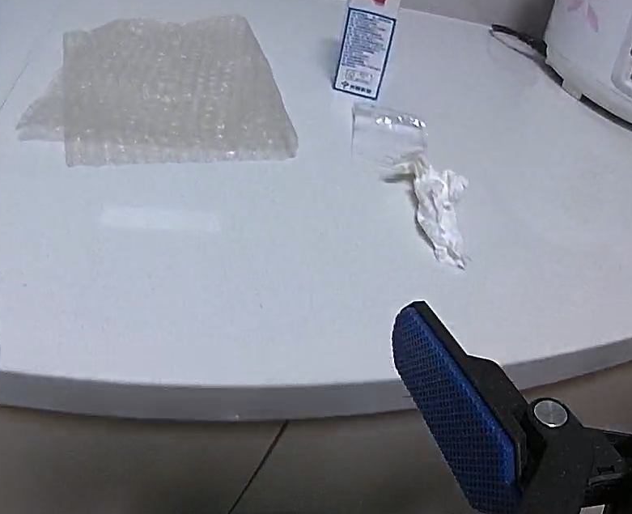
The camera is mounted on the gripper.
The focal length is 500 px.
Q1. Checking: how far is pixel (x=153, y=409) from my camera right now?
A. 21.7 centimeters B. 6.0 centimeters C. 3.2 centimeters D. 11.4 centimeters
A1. A

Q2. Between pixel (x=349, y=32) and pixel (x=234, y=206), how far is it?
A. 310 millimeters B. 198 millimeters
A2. B

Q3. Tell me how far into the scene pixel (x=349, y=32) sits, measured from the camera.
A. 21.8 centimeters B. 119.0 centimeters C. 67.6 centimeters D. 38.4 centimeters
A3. D

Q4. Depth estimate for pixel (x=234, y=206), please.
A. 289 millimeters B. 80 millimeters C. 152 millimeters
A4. A

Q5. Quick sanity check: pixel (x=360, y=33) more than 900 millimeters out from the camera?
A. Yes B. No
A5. B

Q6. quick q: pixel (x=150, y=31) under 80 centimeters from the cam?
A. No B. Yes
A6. B

